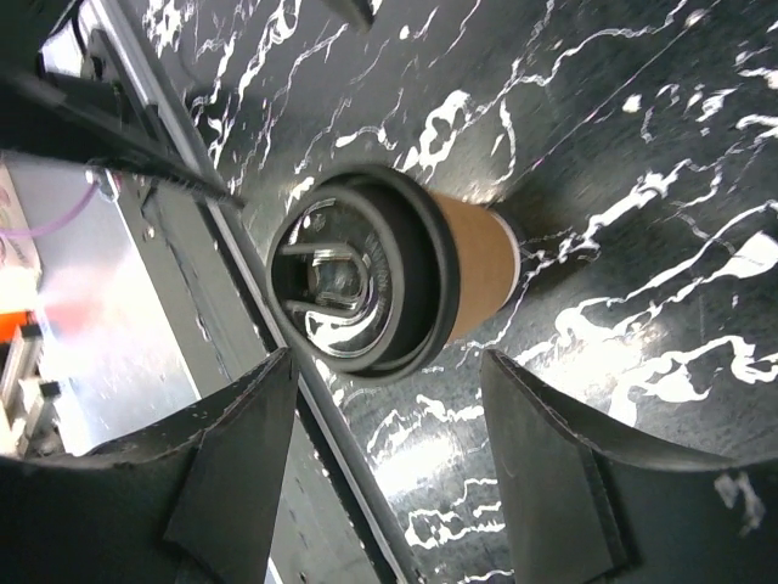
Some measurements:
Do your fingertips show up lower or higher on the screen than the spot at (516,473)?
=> higher
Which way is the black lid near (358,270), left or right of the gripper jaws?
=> left
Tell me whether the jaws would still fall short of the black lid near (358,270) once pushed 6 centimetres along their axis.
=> nope
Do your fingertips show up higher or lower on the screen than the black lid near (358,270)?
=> lower
